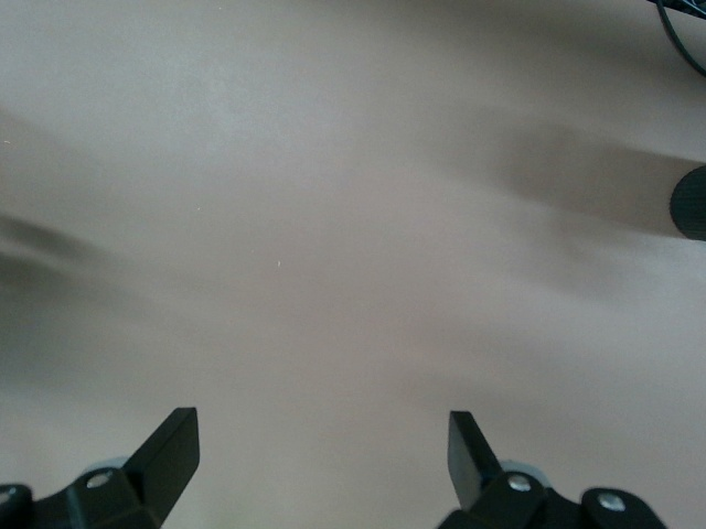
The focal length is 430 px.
Q1. distance camera pixel (642, 246)
Answer in cm.
A1. Somewhere near 54.7 centimeters.

Q2. distance camera pixel (173, 182)
Answer in cm.
A2. Somewhere near 56.9 centimeters.

Q3. distance camera pixel (682, 258)
Answer in cm.
A3. Somewhere near 54.6 centimeters.

Q4. distance camera pixel (523, 42)
Answer in cm.
A4. Somewhere near 51.7 centimeters.

Q5. distance camera pixel (646, 355)
Answer in cm.
A5. Somewhere near 56.8 centimeters.

